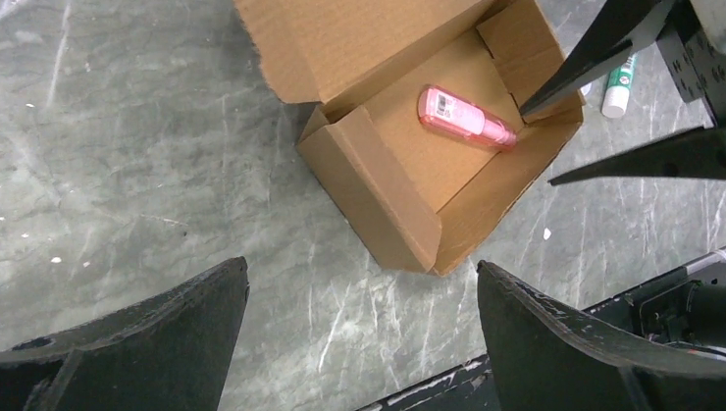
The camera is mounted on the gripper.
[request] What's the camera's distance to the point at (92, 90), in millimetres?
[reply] 201 mm.
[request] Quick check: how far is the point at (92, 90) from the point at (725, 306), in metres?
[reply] 0.526 m.
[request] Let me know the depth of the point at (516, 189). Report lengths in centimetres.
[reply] 26.7 cm.
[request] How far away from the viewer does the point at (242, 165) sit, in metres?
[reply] 0.231 m.
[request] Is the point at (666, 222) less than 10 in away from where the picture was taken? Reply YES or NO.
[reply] NO.
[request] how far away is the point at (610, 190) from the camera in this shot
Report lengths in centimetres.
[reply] 39.0 cm.
